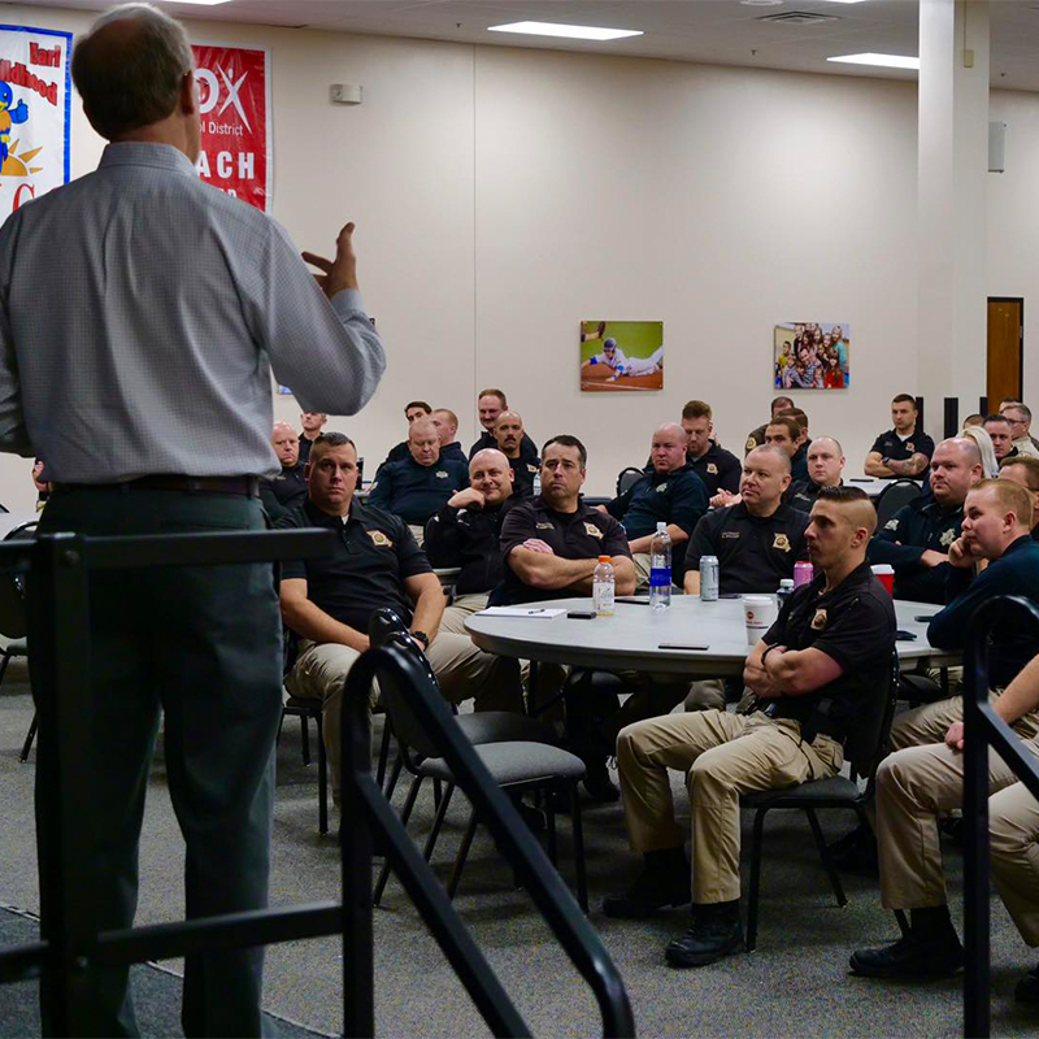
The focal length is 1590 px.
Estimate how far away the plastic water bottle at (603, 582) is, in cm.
550.4
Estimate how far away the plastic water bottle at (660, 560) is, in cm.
571.5
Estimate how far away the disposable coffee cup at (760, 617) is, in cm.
475.0
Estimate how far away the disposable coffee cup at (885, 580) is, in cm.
538.7
